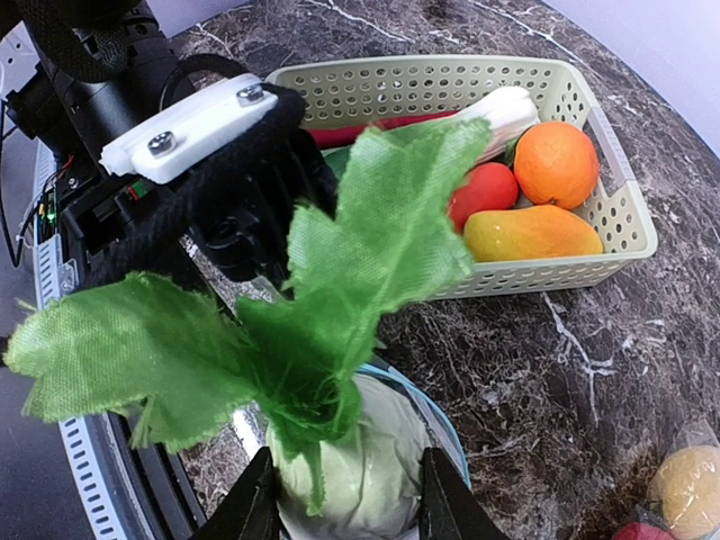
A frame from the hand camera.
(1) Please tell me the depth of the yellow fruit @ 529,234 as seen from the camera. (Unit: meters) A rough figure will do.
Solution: about 0.26 m
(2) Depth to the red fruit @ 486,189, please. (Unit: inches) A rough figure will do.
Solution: about 12 in
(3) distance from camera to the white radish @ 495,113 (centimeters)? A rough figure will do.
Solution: about 30 cm
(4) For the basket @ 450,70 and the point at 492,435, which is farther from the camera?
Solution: the basket @ 450,70
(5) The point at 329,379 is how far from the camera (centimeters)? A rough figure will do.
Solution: about 8 cm
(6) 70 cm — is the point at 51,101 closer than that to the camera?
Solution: yes
